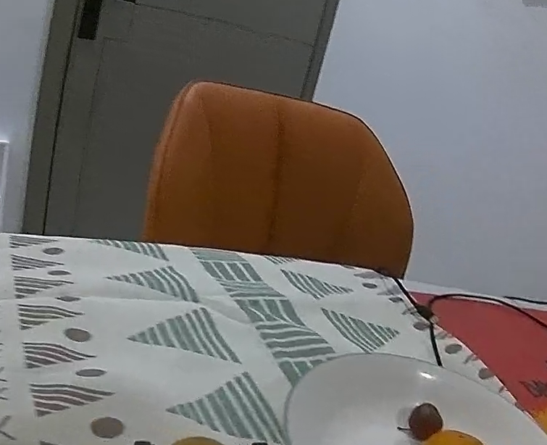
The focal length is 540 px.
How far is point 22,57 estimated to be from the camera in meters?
1.418

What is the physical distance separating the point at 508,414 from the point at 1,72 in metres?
1.548

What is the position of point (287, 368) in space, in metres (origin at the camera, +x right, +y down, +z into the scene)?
(0.011, 0.103, 0.373)

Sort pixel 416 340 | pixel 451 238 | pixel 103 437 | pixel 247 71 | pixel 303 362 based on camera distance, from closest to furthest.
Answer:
pixel 103 437, pixel 303 362, pixel 416 340, pixel 451 238, pixel 247 71

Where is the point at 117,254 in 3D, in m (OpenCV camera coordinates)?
(-0.141, 0.027, 0.477)

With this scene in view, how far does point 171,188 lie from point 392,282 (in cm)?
29.9

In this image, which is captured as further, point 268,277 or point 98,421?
point 268,277

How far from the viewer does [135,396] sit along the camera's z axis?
0.959ft

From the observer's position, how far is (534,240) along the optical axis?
39.49 inches

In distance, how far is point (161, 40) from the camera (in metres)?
1.568

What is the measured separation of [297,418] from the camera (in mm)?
269

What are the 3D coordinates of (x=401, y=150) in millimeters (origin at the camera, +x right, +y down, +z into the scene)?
(342, -200, 1417)

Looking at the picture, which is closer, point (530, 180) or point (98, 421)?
point (98, 421)

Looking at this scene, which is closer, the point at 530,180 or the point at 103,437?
the point at 103,437

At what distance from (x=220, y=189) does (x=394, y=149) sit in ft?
2.624

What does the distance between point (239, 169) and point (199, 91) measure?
0.129 meters

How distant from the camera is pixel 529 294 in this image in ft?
3.275

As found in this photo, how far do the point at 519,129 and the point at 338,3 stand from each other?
0.907 meters

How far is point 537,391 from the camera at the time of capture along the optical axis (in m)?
0.477

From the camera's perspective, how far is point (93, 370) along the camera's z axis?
0.998ft

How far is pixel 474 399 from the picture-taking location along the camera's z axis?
1.143 ft

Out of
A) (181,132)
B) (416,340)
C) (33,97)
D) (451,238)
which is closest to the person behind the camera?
(416,340)

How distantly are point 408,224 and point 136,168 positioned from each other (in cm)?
103.6
